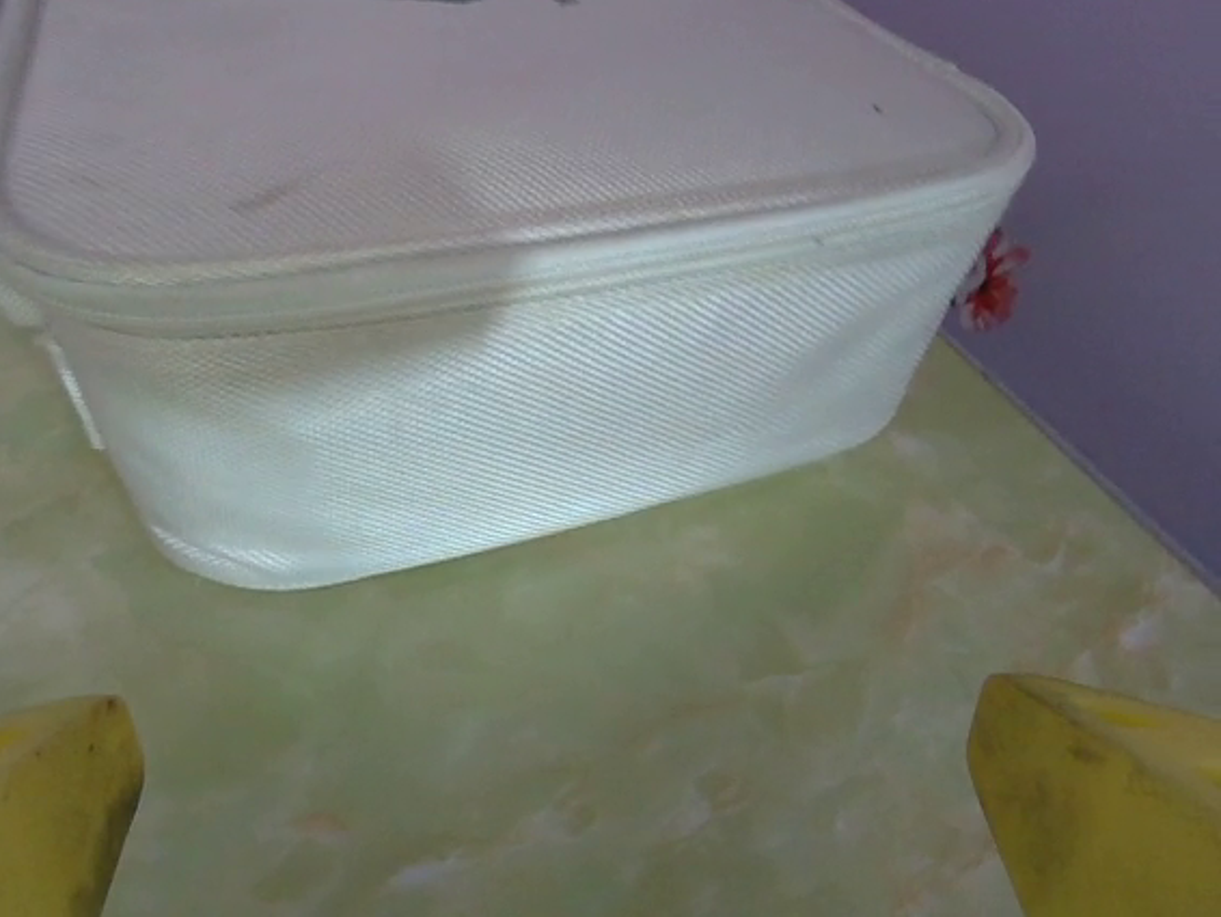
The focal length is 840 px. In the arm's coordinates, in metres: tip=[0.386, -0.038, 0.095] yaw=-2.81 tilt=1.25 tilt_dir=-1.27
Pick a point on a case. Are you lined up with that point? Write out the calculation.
Case: pixel (432, 221)
Going straight down, the gripper lands: below the image
Offset right in the image ≈ -0.019 m
Offset up in the image ≈ 0.083 m
Image right, in the arm's axes = (cos(yaw), sin(yaw)) = (cos(-2.81), sin(-2.81)) = (-0.946, -0.326)
Image up, in the arm's axes = (-sin(yaw), cos(yaw)) = (0.326, -0.946)
Move = offset right × image right + offset up × image up = -0.019 × (-0.946, -0.326) + 0.083 × (0.326, -0.946) = (0.045, -0.072) m
Goal = tip + move = (0.386, -0.038) + (0.045, -0.072) = (0.431, -0.110) m
Length of the move = √(0.045² + (-0.072)²) = 0.085 m
Lined up (within 0.02 m)? 0.085 ≥ 0.02, so no
